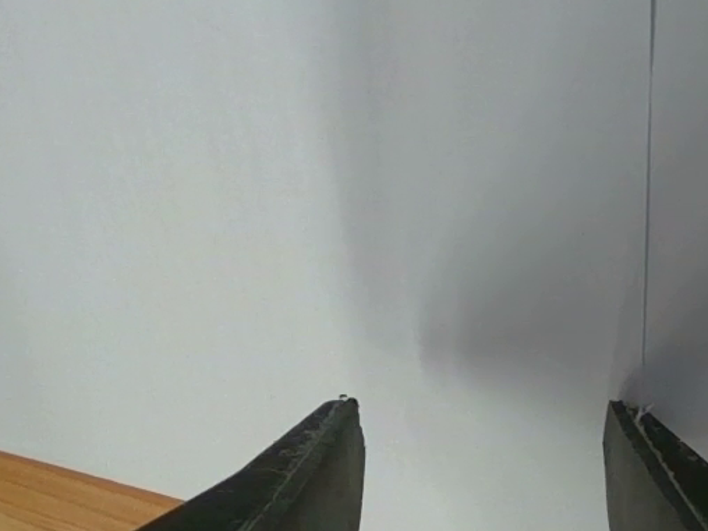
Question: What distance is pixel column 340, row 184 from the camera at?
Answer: Maybe 154 mm.

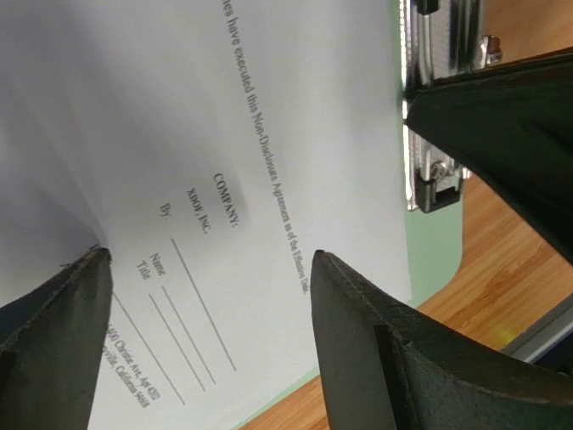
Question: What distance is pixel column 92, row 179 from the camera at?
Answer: Maybe 133 mm.

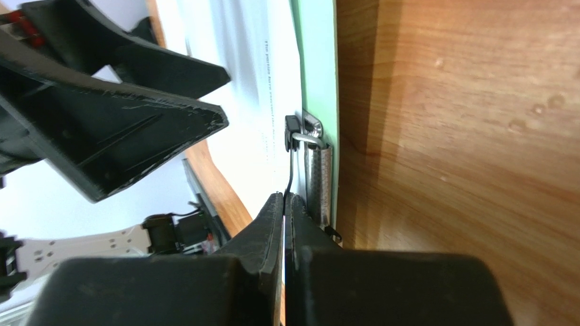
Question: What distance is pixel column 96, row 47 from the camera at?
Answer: Maybe 218 mm.

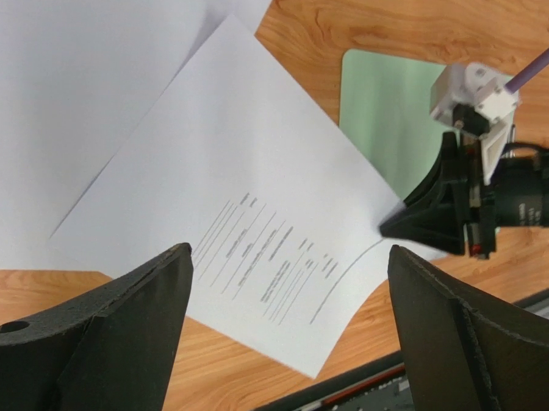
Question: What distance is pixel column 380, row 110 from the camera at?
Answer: Maybe 405 mm.

